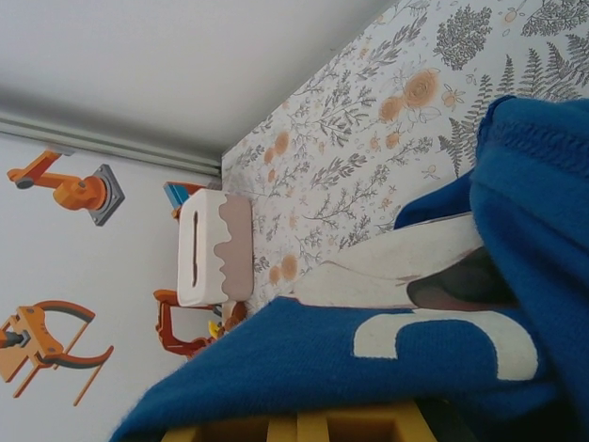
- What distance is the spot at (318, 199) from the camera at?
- 50.7 cm
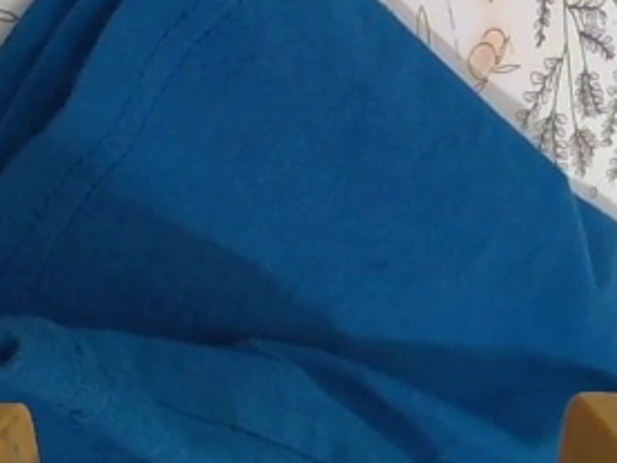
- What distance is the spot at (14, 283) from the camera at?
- 16.1 cm
